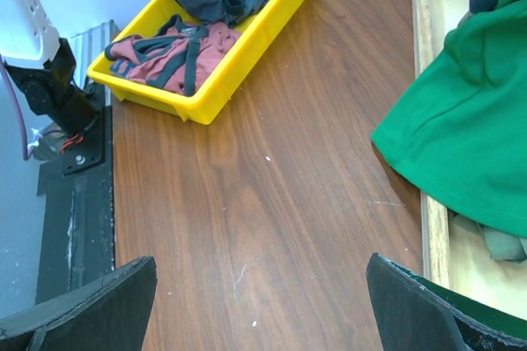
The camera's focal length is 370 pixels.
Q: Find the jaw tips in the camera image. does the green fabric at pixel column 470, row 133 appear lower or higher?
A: higher
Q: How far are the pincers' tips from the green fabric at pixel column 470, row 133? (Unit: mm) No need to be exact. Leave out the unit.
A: 287
